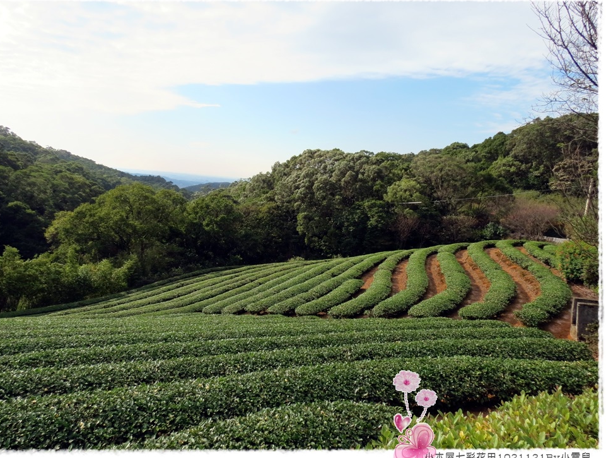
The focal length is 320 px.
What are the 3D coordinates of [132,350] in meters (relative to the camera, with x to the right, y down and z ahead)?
(-3.56, 2.51, 6.60)

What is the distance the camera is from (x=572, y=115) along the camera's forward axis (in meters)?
5.76

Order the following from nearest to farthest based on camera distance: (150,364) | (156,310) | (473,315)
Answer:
(150,364), (473,315), (156,310)

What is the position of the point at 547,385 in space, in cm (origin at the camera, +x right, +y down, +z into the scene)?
(398, 254, 529)

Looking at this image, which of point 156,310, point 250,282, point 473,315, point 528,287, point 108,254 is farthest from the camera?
point 108,254

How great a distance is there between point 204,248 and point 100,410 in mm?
27953

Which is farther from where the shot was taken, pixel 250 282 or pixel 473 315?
pixel 250 282

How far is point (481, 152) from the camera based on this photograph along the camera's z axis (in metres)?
37.7

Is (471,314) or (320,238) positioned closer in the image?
(471,314)

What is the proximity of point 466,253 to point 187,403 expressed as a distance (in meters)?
19.6

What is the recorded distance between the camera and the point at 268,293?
15.8 meters

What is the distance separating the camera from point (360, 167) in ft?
107

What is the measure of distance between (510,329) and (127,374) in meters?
9.07

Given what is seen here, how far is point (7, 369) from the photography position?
5.51 meters

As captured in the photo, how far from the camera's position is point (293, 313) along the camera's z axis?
42.4ft

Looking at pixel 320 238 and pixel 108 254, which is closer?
pixel 108 254

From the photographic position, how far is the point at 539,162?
30103mm

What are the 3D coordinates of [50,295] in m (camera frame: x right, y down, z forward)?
(-15.30, 4.05, 19.14)

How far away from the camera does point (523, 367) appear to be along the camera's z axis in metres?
5.53

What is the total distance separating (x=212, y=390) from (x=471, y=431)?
11.0 ft

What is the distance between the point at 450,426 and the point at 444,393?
4.93 feet

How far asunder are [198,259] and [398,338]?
84.5ft

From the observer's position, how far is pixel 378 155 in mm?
36450
